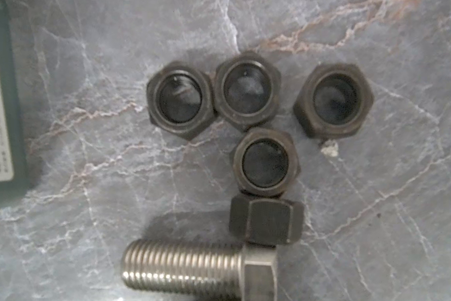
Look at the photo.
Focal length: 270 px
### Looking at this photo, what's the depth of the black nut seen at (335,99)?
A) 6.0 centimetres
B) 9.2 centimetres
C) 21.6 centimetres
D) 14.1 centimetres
B

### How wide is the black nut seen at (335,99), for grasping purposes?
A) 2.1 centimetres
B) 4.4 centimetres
A

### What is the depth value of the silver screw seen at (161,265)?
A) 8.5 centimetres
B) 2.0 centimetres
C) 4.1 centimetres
A

